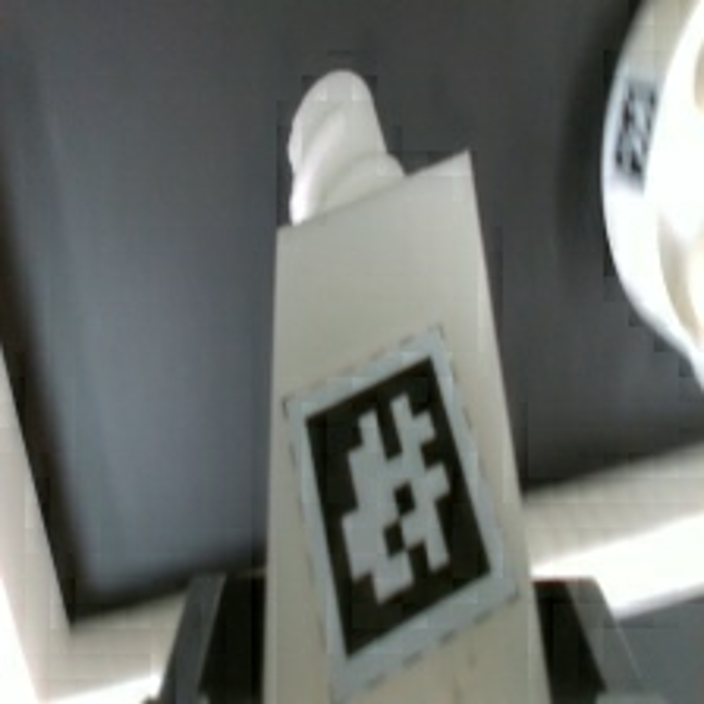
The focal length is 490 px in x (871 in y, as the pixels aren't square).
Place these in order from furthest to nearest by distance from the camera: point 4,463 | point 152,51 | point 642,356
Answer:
point 642,356 → point 4,463 → point 152,51

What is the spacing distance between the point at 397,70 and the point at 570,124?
0.238ft

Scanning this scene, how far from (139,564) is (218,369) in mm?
68

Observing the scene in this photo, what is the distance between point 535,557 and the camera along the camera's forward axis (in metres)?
0.22

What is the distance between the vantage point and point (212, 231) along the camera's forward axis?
201 millimetres

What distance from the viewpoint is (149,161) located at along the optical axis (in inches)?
7.63

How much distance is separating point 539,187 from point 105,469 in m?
0.20

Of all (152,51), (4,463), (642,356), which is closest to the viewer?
(152,51)

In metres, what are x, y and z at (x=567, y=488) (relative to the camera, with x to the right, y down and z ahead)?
(0.102, 0.039, 0.241)

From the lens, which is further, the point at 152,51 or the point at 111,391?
the point at 111,391

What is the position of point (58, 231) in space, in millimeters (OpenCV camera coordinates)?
(-118, -26, 197)

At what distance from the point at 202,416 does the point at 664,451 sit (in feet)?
0.71

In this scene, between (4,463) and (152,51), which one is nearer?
(152,51)

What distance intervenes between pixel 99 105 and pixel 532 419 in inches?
7.77

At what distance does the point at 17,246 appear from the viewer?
19.7 cm

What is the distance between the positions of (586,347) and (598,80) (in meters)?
0.07

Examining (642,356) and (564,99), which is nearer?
(564,99)

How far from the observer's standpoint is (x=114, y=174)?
0.19 metres

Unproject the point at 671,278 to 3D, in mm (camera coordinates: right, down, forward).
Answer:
(129, -16, 204)

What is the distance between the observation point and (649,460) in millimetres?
241

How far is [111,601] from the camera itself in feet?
0.77

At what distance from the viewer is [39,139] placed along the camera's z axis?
0.620ft

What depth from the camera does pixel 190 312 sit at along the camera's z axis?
0.21 meters
